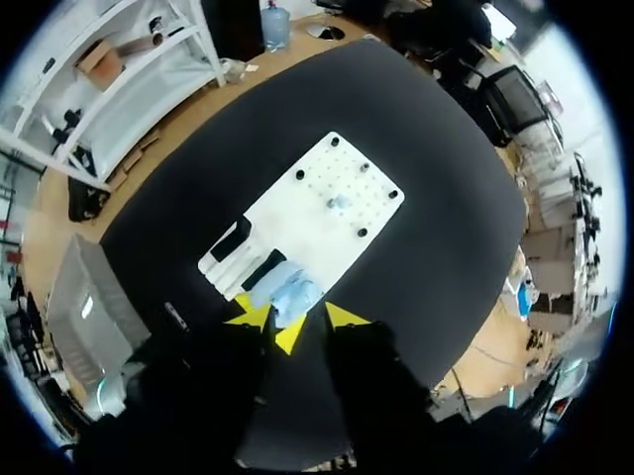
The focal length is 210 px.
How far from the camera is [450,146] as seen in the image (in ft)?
1.099

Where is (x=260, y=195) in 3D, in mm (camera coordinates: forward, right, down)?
(296, -65, -51)

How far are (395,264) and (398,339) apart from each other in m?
0.124

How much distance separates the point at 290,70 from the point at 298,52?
4.672 ft

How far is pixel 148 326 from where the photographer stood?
0.831ft

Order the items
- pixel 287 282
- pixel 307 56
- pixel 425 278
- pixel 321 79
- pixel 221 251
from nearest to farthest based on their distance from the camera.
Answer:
pixel 287 282, pixel 221 251, pixel 425 278, pixel 321 79, pixel 307 56

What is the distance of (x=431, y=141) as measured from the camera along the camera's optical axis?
332 mm

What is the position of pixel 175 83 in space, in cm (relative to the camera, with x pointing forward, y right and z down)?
(98.7, -91.0, -104.0)

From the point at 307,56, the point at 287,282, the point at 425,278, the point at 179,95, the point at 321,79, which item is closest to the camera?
the point at 287,282

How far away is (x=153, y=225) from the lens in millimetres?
279

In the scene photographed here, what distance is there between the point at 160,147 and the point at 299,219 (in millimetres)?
1326

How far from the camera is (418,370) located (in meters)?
0.268

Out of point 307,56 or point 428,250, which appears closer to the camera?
point 428,250

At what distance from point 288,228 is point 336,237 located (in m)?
0.067

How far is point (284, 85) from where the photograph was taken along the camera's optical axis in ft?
1.088

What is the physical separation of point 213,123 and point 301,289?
326 mm

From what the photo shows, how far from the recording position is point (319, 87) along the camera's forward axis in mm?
334

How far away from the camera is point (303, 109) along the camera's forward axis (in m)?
0.323

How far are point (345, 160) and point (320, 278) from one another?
0.180 m

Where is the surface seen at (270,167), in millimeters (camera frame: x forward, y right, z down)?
(303, -51, -95)

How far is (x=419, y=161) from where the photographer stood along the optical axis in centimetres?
32.2

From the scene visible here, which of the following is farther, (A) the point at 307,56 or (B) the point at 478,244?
(A) the point at 307,56

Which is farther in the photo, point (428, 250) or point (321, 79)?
point (321, 79)
